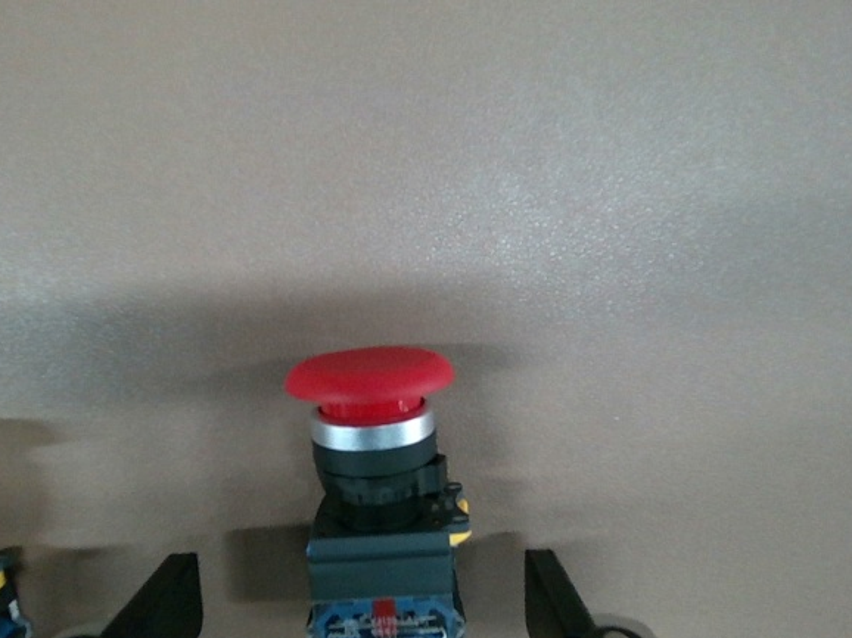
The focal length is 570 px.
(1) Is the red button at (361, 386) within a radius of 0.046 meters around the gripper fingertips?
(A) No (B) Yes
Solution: A
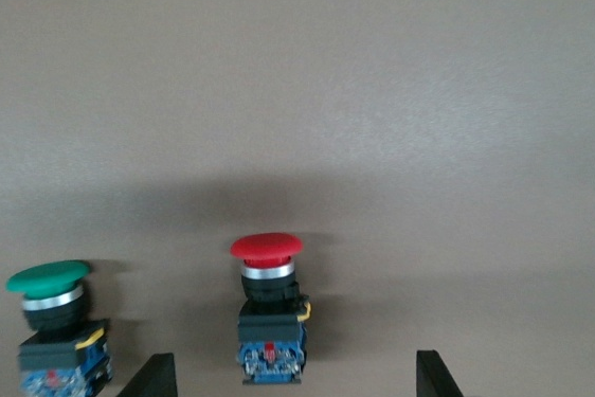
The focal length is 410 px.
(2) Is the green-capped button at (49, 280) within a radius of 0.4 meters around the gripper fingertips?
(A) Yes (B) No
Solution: A
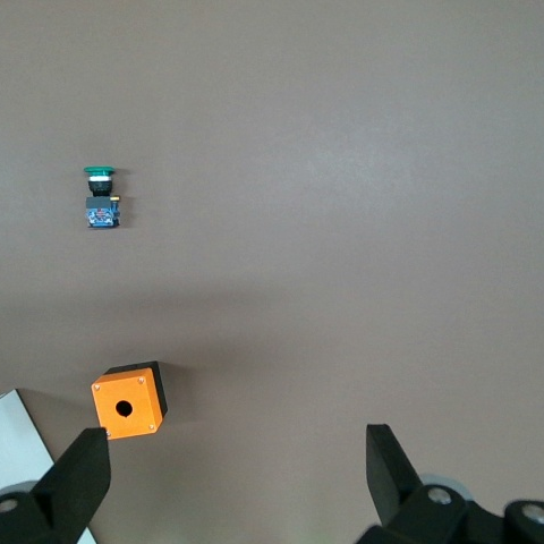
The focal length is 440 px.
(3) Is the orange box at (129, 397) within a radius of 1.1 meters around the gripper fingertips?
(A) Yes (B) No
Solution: A
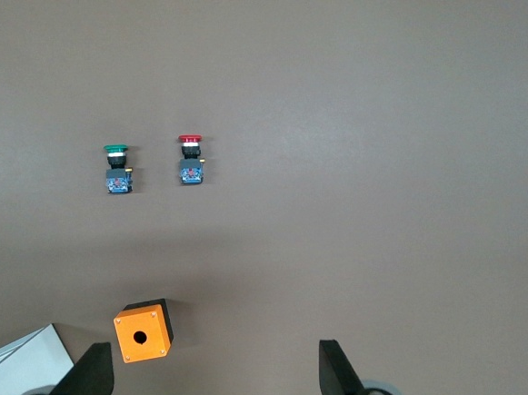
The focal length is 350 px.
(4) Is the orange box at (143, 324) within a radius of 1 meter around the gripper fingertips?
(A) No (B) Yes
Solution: B
